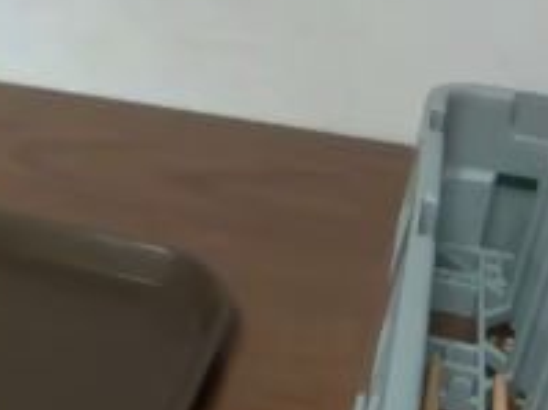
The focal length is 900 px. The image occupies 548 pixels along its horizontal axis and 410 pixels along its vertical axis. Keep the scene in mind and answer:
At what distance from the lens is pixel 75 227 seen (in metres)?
0.448

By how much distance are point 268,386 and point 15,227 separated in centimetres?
16.1

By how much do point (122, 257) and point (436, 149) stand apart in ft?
0.528

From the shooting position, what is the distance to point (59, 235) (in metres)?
0.445

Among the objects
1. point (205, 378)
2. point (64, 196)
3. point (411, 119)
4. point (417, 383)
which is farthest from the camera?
point (411, 119)

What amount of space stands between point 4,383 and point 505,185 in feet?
0.850

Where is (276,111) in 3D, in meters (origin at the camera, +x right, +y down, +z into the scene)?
(0.000, -0.064, 0.620)

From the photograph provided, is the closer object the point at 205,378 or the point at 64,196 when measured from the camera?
the point at 205,378

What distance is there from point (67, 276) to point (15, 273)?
0.026m

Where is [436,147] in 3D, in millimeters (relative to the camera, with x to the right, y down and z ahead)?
(65, -23, 375)

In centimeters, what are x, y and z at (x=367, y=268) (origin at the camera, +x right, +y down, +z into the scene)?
(4.7, 3.3, 47.6)

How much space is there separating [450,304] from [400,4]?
8.76 inches

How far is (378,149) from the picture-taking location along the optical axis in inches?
23.95

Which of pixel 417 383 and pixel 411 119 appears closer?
pixel 417 383

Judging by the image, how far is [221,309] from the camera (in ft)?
1.343

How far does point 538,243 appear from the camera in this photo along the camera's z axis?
1.429 feet

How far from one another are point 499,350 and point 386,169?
192mm

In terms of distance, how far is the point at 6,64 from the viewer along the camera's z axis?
0.636m

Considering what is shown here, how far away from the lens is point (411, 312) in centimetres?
25.6

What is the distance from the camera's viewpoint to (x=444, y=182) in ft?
1.487

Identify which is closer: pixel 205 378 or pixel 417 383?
pixel 417 383

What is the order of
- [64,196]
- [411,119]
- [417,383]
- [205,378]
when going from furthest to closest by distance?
[411,119] > [64,196] > [205,378] > [417,383]

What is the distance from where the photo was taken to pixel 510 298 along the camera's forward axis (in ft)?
1.435
